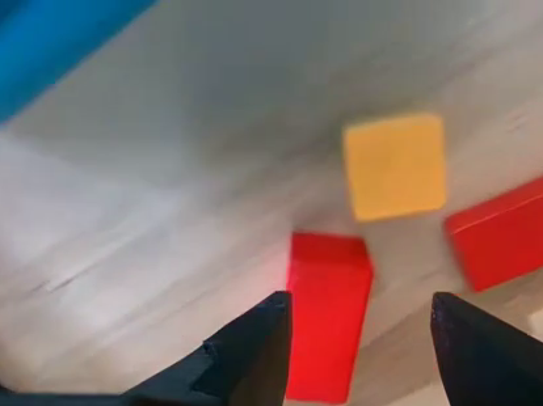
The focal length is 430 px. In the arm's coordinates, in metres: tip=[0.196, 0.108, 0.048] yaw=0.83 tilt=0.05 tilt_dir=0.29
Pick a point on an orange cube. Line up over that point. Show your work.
Orange cube: pixel (396, 165)
Spot straight below the gripper: (354, 246)
Gap right in the image ~ 0.011 m
Gap up in the image ~ 0.031 m
Image right, in the arm's axes = (cos(yaw), sin(yaw)) = (cos(0.83), sin(0.83)) = (0.675, 0.738)
Image up, in the arm's axes = (-sin(yaw), cos(yaw)) = (-0.738, 0.675)
Move = gap right * image right + gap up * image up = 0.011 * (0.675, 0.738) + 0.031 * (-0.738, 0.675) = (-0.015, 0.029) m
Goal = tip + move = (0.196, 0.108) + (-0.015, 0.029) = (0.181, 0.137) m
Length of the move = sqrt((-0.015)**2 + 0.029**2) = 0.033 m
Lined up already (within 0.02 m)? 0.033 >= 0.02, so no
